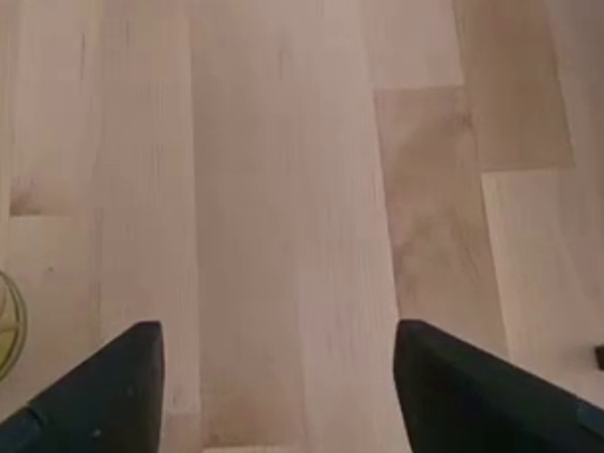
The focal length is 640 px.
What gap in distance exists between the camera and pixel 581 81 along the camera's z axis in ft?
1.12

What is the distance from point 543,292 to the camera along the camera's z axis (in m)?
0.31

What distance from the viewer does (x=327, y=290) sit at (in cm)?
30.4

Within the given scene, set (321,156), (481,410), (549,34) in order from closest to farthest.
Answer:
(481,410) → (321,156) → (549,34)

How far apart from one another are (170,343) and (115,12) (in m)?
0.18

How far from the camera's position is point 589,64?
34.6cm

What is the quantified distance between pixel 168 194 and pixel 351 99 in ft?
0.35

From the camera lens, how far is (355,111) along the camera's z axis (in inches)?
13.06

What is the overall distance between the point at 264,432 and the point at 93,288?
0.11 meters

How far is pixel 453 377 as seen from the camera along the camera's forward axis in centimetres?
8.7

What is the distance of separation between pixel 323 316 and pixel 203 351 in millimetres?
59

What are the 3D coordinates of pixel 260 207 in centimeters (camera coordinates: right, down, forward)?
(-2.1, -0.9, 31.4)

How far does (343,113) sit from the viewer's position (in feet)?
1.09

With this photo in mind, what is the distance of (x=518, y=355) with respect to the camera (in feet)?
0.99

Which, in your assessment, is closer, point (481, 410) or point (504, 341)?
point (481, 410)

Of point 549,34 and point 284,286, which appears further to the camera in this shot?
point 549,34

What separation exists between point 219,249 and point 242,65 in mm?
100

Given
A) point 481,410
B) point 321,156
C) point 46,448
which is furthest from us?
point 321,156

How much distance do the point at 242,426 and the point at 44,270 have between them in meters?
0.12

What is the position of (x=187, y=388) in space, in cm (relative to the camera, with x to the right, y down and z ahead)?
(-5.3, 7.5, 28.7)

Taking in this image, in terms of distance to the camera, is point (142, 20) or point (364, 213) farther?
point (142, 20)

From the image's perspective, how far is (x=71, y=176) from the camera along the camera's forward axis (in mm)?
314

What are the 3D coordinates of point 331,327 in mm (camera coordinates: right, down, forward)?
(13, 47, 299)
